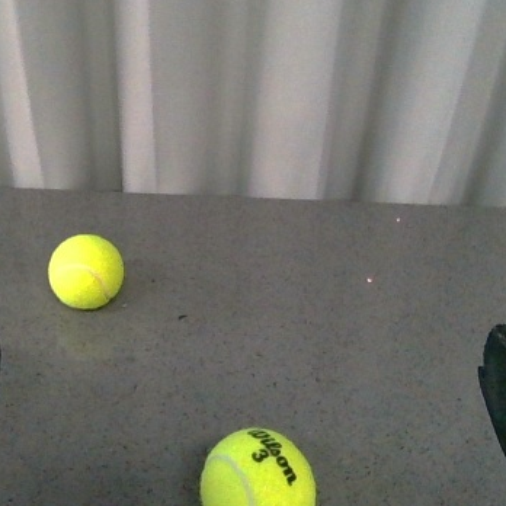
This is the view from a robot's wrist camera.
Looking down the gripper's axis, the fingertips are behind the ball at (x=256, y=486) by 12.1 cm.
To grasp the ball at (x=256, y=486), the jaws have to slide right.
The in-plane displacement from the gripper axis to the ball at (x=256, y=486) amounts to 3.1 cm to the right and 22.1 cm down.
